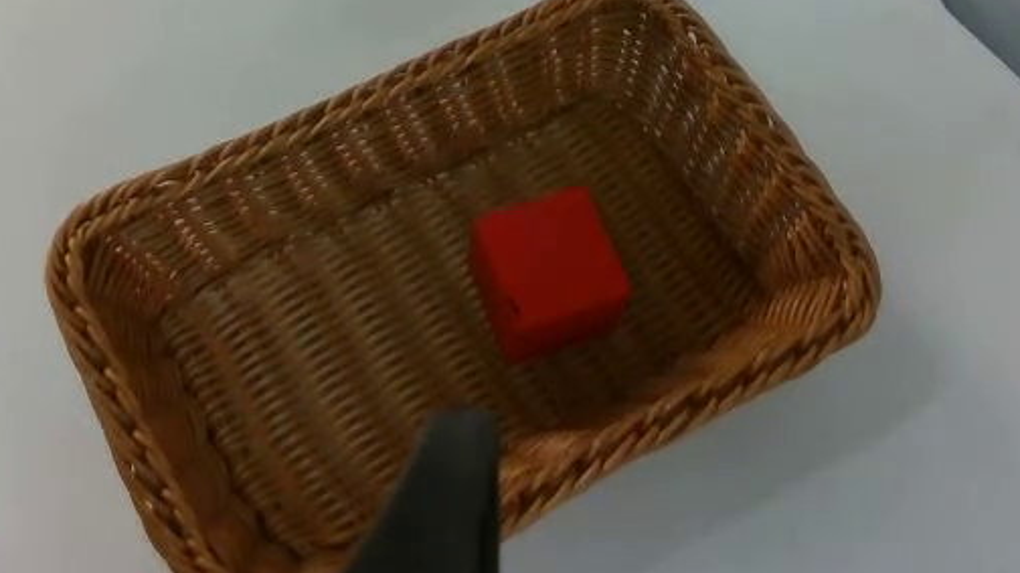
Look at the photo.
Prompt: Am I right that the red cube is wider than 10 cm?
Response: No.

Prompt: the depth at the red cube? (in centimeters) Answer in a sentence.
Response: The red cube is at a depth of 47.6 cm.

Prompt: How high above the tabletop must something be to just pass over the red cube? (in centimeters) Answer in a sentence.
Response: The top of the red cube is 6.9 cm above the tabletop.

